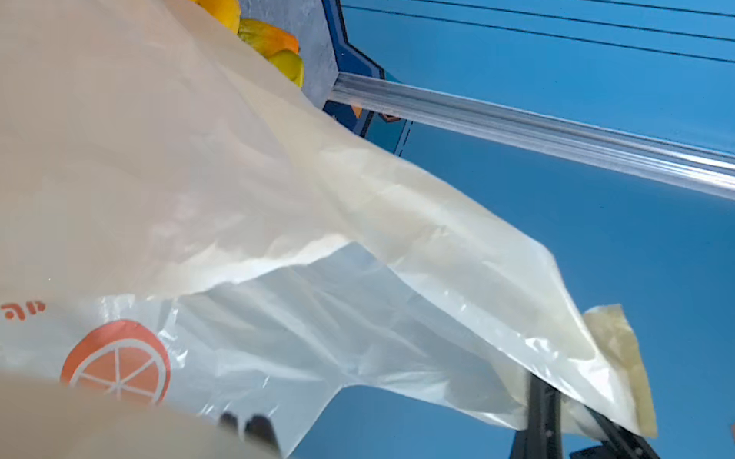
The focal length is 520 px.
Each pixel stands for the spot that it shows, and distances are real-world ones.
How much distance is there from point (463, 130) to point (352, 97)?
0.217 metres

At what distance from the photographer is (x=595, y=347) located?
246 millimetres

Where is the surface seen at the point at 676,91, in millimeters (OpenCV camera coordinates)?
(410, -186, 816)

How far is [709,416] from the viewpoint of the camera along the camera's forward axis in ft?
2.690

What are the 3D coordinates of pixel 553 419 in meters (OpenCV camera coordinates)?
(0.073, 0.073, 0.257)

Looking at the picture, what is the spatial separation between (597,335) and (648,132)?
0.751 meters

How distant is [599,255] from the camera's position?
0.901 metres

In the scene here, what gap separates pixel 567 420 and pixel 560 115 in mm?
750

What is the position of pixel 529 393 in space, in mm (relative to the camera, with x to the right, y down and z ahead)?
(66, 65, 262)

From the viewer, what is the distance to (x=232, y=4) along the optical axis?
0.383m

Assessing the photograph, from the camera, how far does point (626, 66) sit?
2.625 ft

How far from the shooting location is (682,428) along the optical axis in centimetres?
81.7

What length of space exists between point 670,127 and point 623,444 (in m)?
0.740

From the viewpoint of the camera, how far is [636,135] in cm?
91.9

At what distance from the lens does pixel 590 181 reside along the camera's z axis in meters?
0.944

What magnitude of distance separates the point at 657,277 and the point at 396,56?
499 millimetres

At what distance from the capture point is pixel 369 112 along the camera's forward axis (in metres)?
1.035
